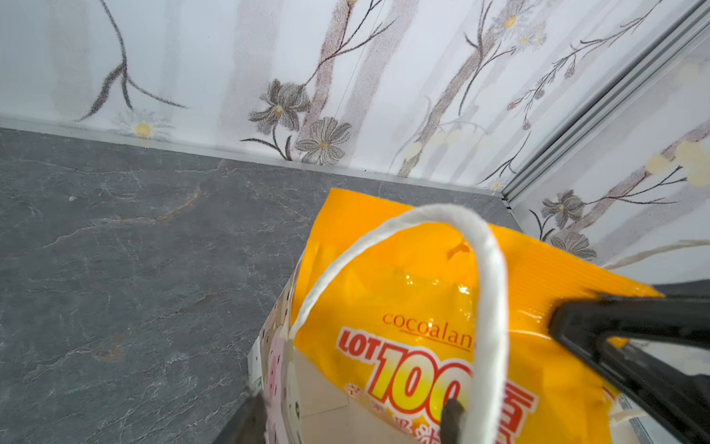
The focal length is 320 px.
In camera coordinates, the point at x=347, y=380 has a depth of 0.137 m.
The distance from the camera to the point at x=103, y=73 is 0.410 m.
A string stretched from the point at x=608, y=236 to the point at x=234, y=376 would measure 0.822 m.
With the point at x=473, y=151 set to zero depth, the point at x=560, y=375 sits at -0.637 m.
